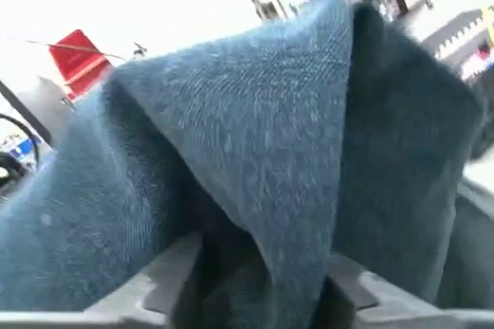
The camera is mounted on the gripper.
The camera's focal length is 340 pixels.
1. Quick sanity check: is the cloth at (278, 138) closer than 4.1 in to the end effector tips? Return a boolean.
true
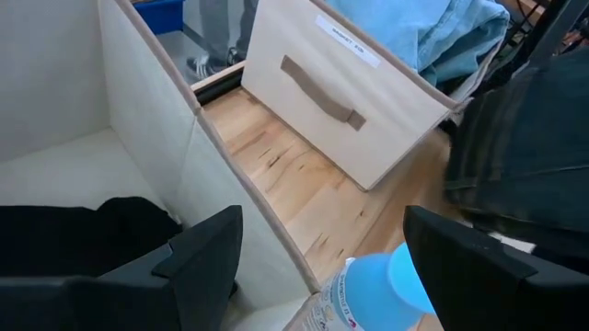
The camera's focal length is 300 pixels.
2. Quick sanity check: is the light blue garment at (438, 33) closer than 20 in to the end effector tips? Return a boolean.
true
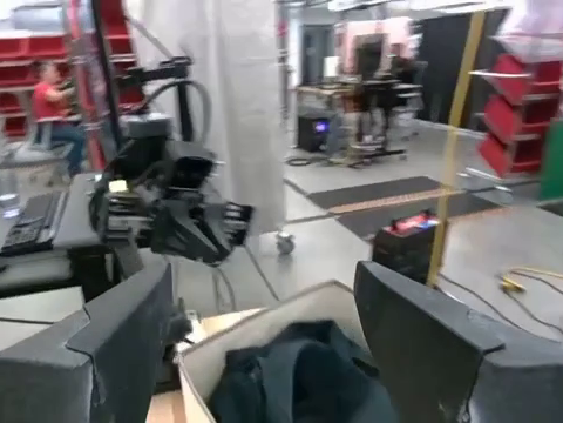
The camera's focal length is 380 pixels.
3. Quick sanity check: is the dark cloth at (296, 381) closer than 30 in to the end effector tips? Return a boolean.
true
